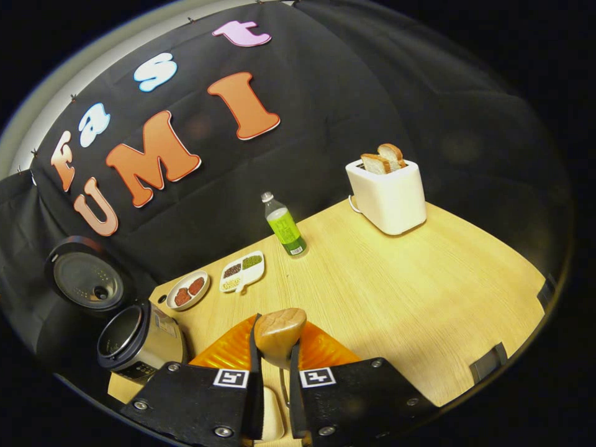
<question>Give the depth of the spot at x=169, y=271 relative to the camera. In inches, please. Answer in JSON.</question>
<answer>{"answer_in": 31.9}</answer>
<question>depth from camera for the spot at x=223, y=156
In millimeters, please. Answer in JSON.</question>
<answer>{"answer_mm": 639}</answer>
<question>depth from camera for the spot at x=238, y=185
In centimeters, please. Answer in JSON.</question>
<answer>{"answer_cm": 69.4}</answer>
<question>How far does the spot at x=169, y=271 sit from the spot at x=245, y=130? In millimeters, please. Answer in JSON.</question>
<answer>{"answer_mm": 817}</answer>
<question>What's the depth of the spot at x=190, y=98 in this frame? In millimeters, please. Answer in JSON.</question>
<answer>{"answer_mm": 509}</answer>
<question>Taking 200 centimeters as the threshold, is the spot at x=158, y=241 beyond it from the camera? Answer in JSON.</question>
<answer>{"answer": false}</answer>
